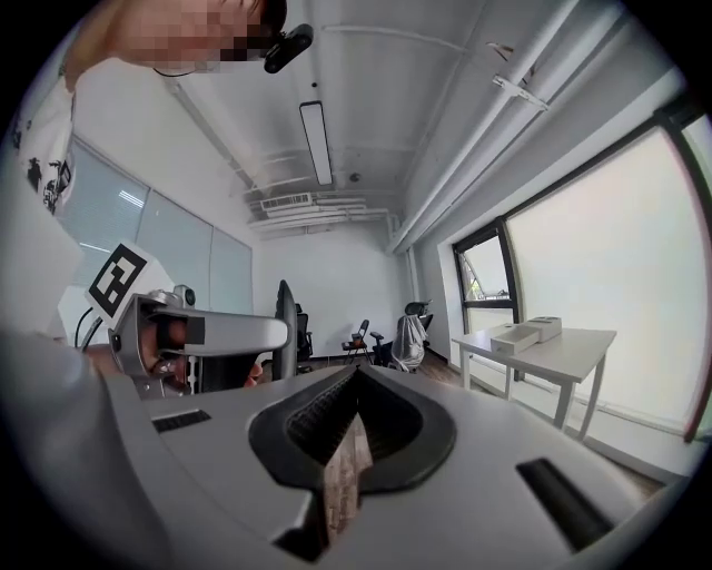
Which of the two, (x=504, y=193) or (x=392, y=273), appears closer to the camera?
(x=504, y=193)

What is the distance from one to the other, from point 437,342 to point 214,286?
11.449ft

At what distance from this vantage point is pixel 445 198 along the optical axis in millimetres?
1411

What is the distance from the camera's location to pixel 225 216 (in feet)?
7.098

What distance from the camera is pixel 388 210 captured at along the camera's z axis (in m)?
2.966

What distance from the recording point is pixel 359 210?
9.612ft

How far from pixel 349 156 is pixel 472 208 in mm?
1914

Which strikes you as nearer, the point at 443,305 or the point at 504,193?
the point at 504,193

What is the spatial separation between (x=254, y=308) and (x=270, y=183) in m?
2.381

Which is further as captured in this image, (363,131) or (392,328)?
(392,328)

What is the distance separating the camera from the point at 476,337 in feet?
3.346

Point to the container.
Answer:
[510, 337]

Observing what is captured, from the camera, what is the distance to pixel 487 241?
1.665 m

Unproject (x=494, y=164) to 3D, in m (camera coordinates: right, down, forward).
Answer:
(1.076, -0.945, 0.945)

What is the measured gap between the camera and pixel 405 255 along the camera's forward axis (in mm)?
3175

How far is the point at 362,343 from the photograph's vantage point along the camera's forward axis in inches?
101.51

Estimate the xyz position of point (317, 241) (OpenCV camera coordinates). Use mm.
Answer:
(-836, -869, 3333)

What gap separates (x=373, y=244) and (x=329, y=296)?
1356 mm
